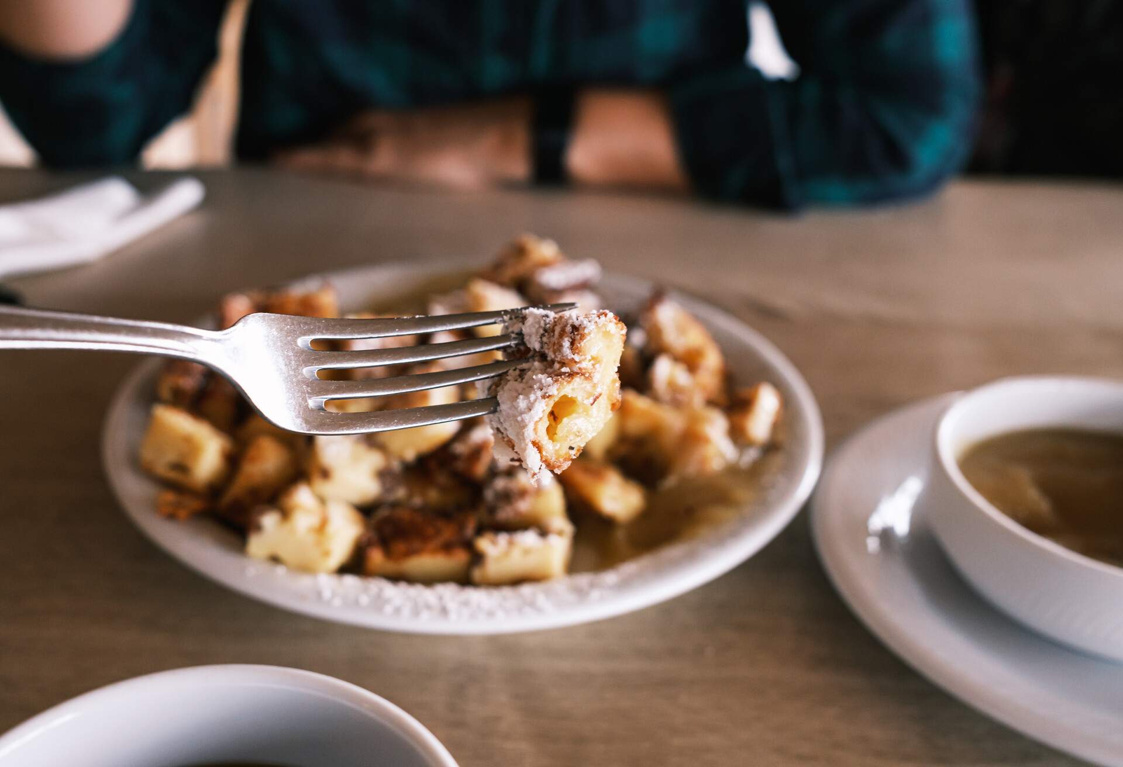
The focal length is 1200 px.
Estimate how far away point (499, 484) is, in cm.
37.8
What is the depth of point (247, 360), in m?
0.276
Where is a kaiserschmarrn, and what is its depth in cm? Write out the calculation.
Position in the image: (479, 468)
Opposite edges: (156, 477), (776, 392)
Apparent size = √((776 − 156)² + (477 − 392)²) = 626 px
Real size ≈ 20.1 cm
Distance from the camera = focal length × real size ÷ apparent size = 1200 × 20.1 ÷ 626 = 38.5 cm
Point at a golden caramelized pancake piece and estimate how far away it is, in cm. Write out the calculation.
Position in the image: (557, 387)
Opposite edges: (523, 466), (593, 313)
Apparent size = √((593 − 523)² + (466 − 313)²) = 168 px
Real size ≈ 4.0 cm
Distance from the camera = focal length × real size ÷ apparent size = 1200 × 4.0 ÷ 168 = 28.6 cm
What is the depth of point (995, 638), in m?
0.335
